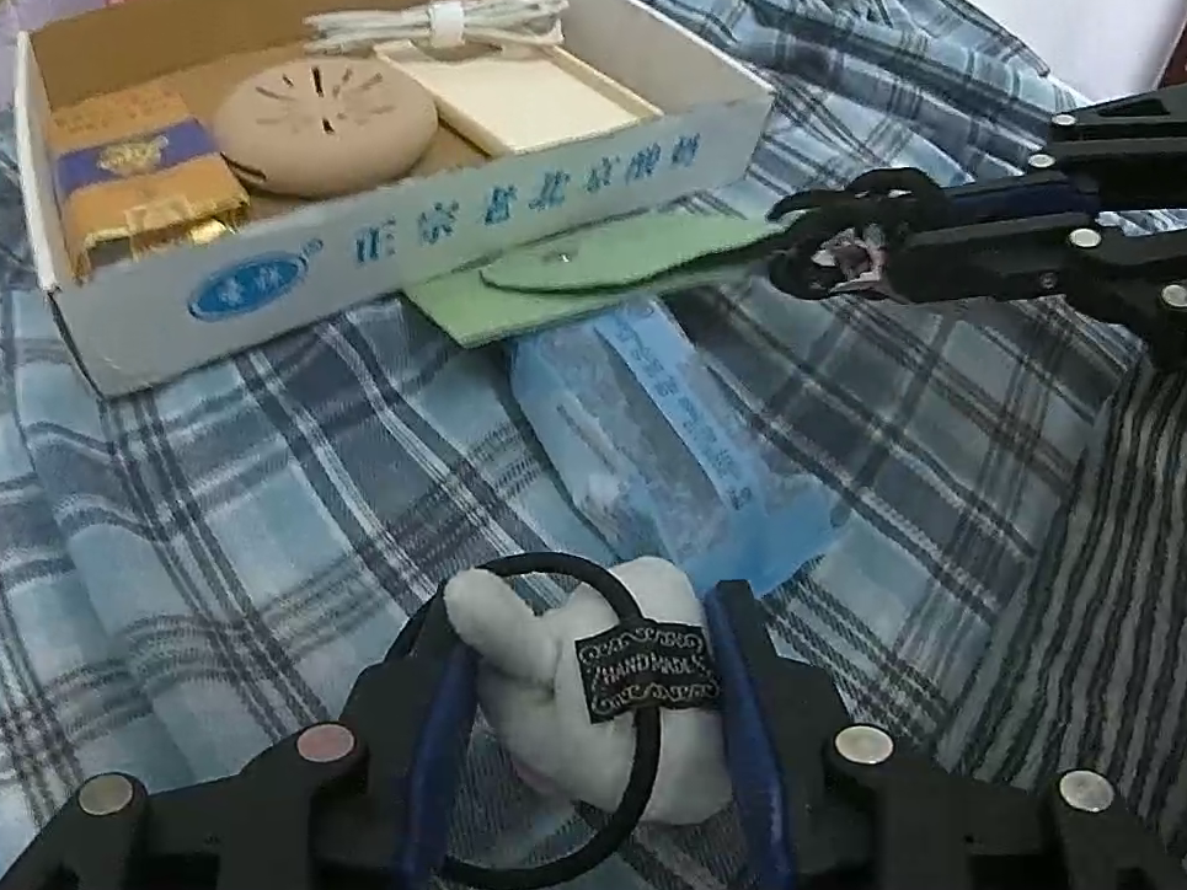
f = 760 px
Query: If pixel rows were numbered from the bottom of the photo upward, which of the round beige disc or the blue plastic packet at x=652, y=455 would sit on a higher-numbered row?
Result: the round beige disc
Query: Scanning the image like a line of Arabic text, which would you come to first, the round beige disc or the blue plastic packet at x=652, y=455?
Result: the blue plastic packet
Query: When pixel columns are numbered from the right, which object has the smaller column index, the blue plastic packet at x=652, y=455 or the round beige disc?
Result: the blue plastic packet
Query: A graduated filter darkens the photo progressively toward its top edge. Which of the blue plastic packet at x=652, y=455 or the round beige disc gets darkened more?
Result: the round beige disc
